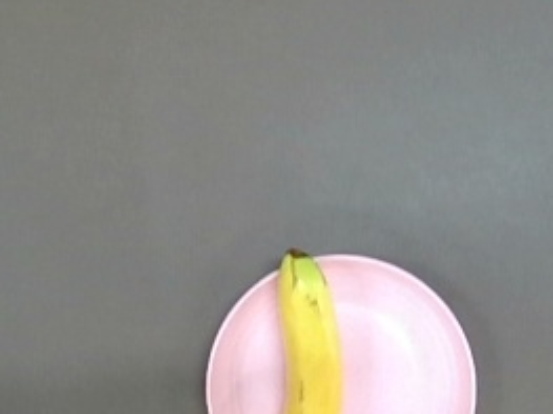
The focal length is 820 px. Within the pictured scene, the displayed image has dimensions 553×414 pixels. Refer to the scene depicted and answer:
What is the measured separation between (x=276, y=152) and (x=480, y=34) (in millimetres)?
175

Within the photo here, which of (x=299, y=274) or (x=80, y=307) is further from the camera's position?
(x=80, y=307)

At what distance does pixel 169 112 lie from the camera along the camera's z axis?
0.628 metres

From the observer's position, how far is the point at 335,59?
62.0 cm

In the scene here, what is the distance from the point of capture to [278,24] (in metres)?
0.625

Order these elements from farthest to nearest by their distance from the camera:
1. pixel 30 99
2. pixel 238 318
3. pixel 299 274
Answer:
1. pixel 30 99
2. pixel 238 318
3. pixel 299 274

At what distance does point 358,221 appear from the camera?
612 mm

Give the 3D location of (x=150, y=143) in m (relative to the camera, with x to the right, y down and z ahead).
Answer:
(-0.095, -0.047, 0.628)

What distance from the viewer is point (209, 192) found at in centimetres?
62.3

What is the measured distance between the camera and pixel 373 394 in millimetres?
598

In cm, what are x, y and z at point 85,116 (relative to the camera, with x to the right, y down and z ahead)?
(-14.5, -6.7, 63.3)

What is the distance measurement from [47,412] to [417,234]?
316mm

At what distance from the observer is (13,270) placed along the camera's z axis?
2.075 feet

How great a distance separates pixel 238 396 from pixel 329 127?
0.213 metres

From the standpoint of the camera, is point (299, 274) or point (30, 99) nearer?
point (299, 274)

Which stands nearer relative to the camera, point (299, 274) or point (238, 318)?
point (299, 274)

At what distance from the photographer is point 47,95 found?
63.7 centimetres

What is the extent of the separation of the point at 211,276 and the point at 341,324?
106 millimetres

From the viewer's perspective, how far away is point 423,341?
0.594m

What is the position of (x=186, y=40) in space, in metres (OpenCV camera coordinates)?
(-0.067, -0.124, 0.630)

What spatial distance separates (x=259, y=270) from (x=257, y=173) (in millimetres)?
73

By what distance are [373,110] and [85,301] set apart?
263 mm

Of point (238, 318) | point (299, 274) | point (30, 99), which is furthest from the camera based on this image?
point (30, 99)
